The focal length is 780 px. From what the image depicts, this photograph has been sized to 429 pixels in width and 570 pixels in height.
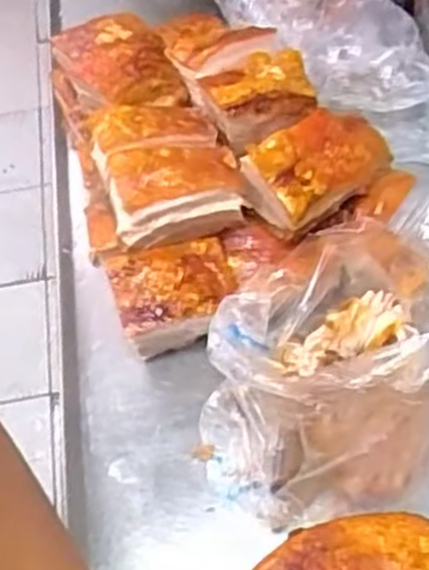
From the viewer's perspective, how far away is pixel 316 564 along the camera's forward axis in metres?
0.446

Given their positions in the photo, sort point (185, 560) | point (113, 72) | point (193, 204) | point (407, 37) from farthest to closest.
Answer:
point (407, 37), point (113, 72), point (193, 204), point (185, 560)

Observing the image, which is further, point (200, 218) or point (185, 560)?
point (200, 218)

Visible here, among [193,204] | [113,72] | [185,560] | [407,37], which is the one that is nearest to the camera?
[185,560]

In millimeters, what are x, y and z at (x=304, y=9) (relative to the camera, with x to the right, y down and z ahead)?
(92, -280, 781)

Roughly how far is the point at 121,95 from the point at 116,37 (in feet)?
0.284

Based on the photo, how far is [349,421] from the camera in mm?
501

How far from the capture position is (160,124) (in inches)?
24.44

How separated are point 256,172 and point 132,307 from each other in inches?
5.46

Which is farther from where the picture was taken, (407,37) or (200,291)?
(407,37)

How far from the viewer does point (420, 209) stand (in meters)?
0.474

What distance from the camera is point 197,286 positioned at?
590mm

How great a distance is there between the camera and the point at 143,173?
59.0 cm

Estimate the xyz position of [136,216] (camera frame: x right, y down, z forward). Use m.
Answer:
(-0.058, -0.051, 0.576)

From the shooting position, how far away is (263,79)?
2.112ft

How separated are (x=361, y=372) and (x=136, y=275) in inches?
8.29

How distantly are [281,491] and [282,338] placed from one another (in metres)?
0.117

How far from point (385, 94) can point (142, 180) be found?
0.883 feet

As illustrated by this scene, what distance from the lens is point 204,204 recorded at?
0.586m

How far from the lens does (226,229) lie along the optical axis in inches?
24.31

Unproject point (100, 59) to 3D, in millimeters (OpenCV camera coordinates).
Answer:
(-99, -197, 675)

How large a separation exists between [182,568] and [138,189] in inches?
10.71
